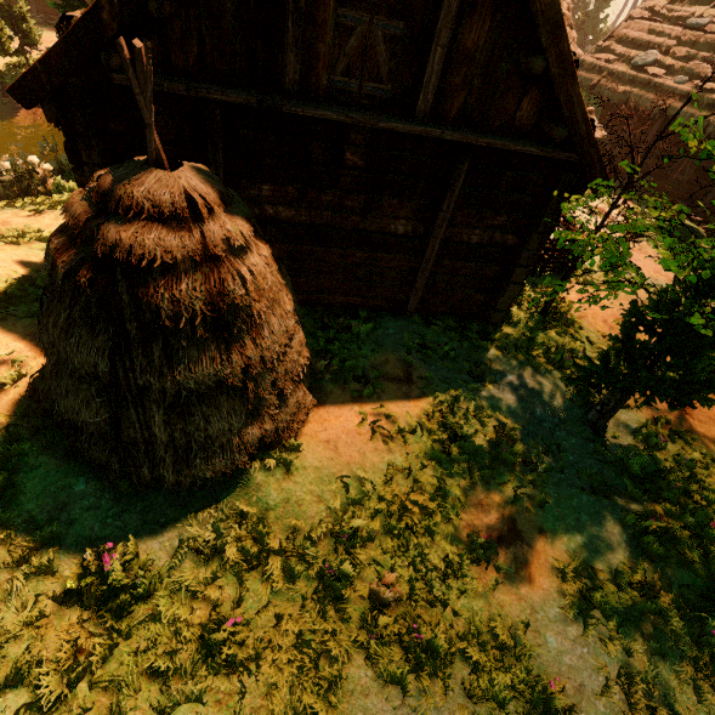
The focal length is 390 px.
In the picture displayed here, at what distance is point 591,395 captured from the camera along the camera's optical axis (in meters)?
8.27

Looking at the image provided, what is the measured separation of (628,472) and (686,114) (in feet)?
63.2

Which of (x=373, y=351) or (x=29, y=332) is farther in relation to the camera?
(x=373, y=351)

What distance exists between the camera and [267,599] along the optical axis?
4.38 meters

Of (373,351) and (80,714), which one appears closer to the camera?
(80,714)

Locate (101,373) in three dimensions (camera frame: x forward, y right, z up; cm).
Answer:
(374, -249, -15)

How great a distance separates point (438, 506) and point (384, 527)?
2.98 feet

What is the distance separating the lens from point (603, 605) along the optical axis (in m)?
5.11

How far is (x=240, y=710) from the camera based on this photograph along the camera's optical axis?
355 cm

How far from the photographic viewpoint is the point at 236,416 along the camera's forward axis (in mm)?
4452

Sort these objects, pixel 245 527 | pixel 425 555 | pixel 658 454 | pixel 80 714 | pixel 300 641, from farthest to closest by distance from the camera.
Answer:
1. pixel 658 454
2. pixel 425 555
3. pixel 245 527
4. pixel 300 641
5. pixel 80 714

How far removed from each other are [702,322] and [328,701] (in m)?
6.30

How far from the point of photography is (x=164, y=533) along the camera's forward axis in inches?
178

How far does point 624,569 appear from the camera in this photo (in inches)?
218

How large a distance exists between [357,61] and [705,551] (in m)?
8.99

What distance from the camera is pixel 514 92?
6.27 meters

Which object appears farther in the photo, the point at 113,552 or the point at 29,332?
the point at 29,332

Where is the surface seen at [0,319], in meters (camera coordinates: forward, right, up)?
(5.73, -5.34, 0.56)

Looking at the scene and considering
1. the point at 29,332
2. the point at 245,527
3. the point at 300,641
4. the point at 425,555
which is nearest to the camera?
the point at 300,641

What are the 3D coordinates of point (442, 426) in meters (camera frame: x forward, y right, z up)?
(6.73, 1.46, -1.19)

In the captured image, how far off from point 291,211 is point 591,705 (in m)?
7.86

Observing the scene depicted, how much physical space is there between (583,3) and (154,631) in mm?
54306

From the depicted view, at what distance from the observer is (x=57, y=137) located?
15.7 m
